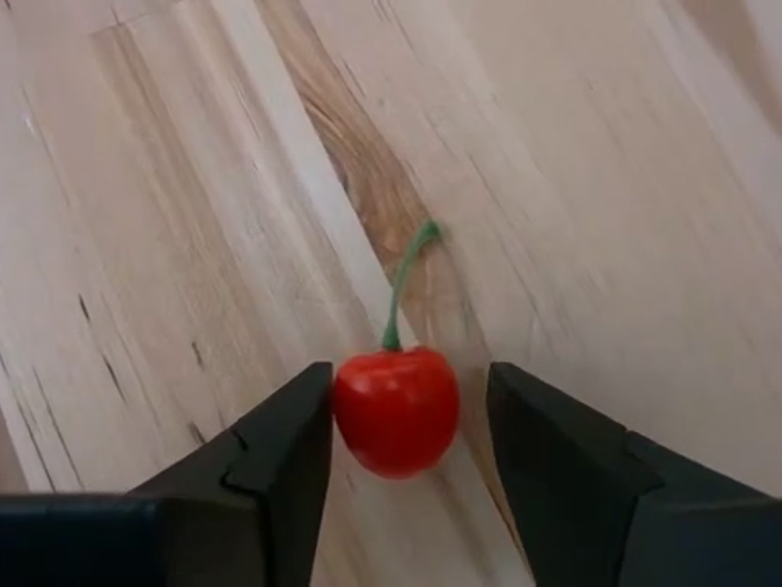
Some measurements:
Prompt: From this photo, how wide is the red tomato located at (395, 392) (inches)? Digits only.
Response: 0.9

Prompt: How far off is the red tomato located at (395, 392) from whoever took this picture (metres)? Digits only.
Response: 0.093

